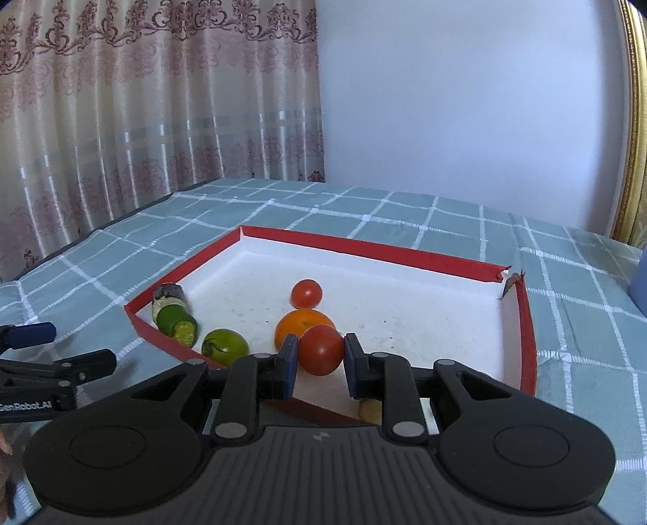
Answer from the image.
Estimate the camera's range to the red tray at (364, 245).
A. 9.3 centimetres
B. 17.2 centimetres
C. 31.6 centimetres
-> C.
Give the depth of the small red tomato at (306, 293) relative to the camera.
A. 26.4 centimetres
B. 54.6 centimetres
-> A.
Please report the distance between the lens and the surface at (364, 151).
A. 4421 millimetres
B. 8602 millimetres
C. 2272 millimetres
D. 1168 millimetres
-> D.
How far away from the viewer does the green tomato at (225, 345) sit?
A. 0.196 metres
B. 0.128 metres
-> A.
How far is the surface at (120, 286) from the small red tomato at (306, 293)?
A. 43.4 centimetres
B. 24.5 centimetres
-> B.
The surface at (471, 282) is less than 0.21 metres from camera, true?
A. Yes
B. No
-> B.
